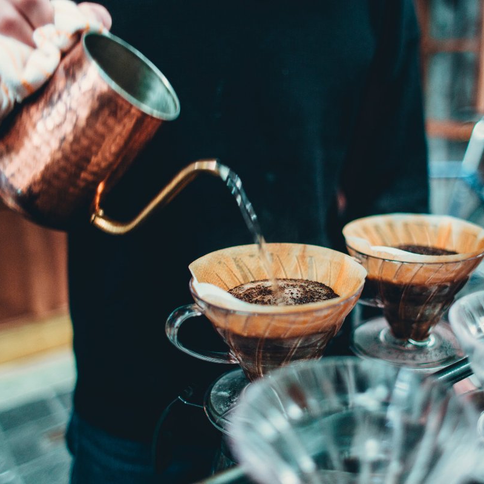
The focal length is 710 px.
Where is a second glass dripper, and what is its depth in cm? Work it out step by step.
Location: (412, 283)
Edge pixels: (402, 364), (423, 215)
Apparent span = sqrt((423 - 402)**2 + (364 - 215)**2) = 150 px
Real span ~ 11.5 cm
Depth = focal length * real span / apparent span = 710 * 11.5 / 150 = 54.4 cm
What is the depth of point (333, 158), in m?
0.68
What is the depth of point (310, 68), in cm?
63.5
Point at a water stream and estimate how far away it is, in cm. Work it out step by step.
Location: (251, 224)
Edge pixels: (228, 169), (281, 298)
Apparent span = sqrt((281 - 228)**2 + (298 - 169)**2) = 139 px
Real span ~ 9.7 cm
Depth = focal length * real span / apparent span = 710 * 9.7 / 139 = 49.5 cm
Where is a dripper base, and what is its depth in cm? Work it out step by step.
Location: (406, 350)
Edge pixels: (351, 339), (463, 353)
Apparent span = sqrt((463 - 351)**2 + (353 - 339)**2) = 113 px
Real span ~ 8.7 cm
Depth = focal length * real span / apparent span = 710 * 8.7 / 113 = 54.7 cm
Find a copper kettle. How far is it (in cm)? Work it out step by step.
Location: (85, 137)
Edge pixels: (10, 207), (154, 68)
Apparent span = sqrt((154 - 10)**2 + (207 - 68)**2) = 200 px
Real span ~ 13.3 cm
Depth = focal length * real span / apparent span = 710 * 13.3 / 200 = 47.2 cm
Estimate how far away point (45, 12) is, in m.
0.47
